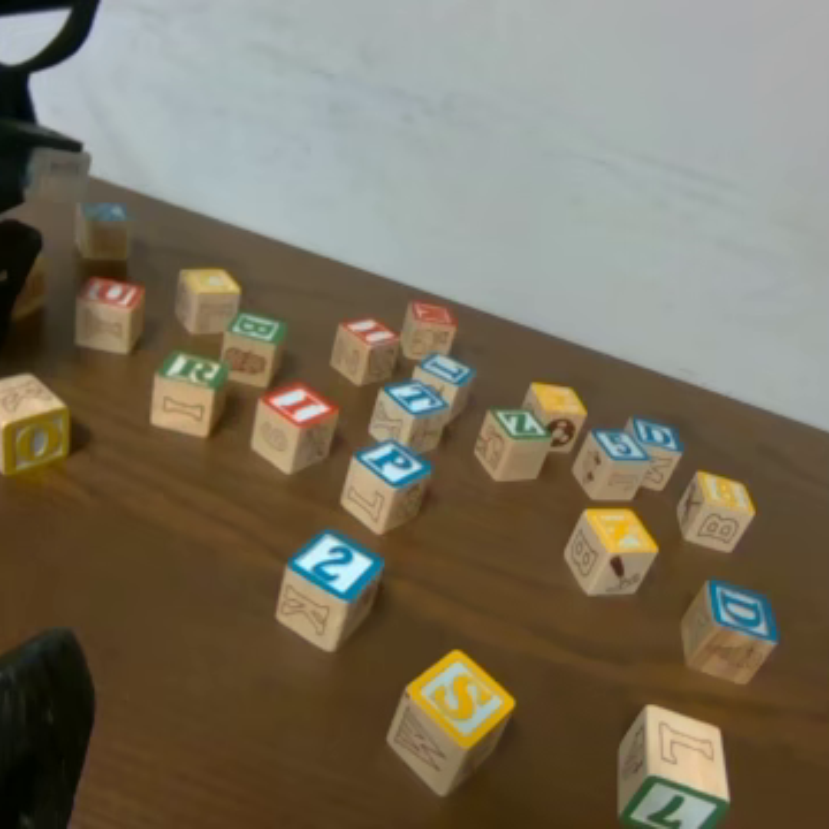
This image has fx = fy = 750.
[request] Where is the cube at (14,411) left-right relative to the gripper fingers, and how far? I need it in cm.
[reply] left 18.6
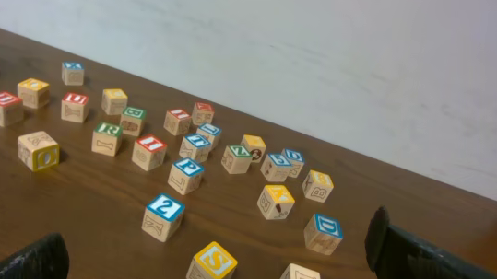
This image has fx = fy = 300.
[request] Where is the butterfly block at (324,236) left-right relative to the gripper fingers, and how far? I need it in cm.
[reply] right 12.4
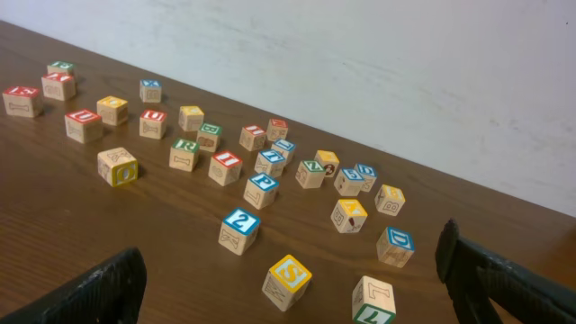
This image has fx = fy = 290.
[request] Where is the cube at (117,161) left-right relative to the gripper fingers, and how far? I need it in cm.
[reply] left 18.5
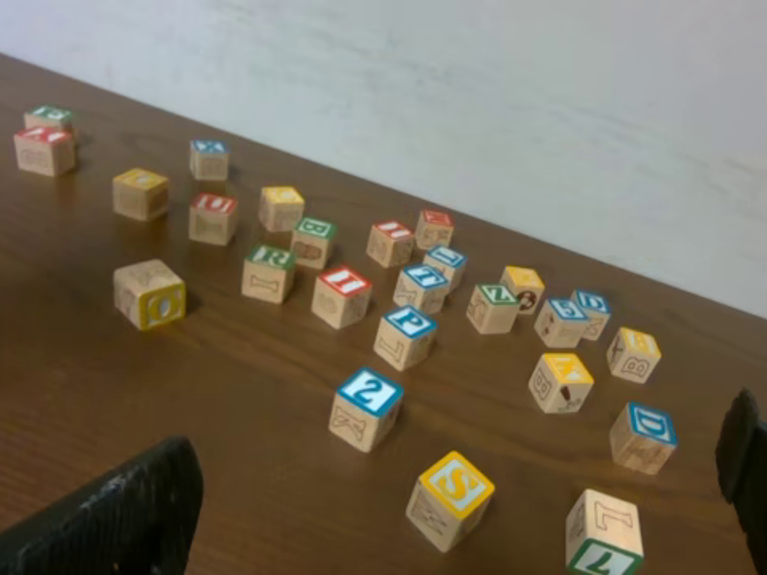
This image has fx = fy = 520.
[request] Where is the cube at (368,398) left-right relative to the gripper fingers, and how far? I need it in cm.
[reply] left 4.6
